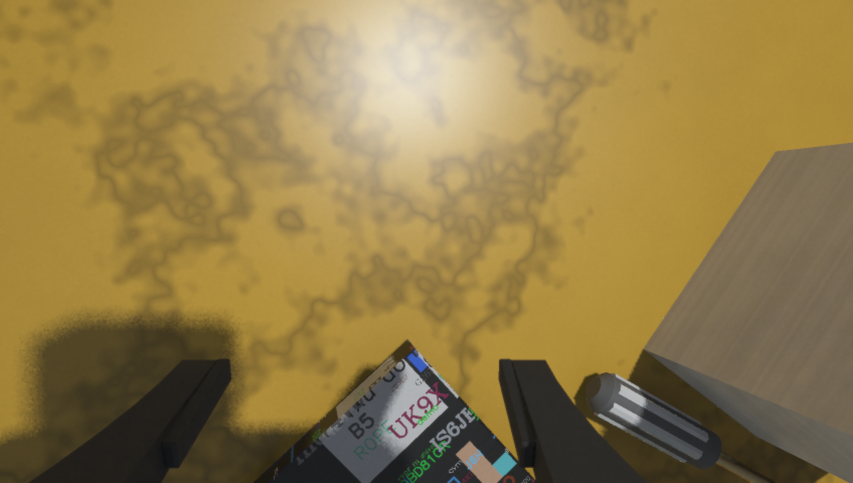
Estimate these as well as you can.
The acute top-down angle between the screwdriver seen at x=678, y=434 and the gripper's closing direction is 30 deg.
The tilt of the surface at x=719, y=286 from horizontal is 90 deg.
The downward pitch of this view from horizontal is 77 deg.
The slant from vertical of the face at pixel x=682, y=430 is 82 deg.
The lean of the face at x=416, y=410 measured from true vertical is 90 deg.
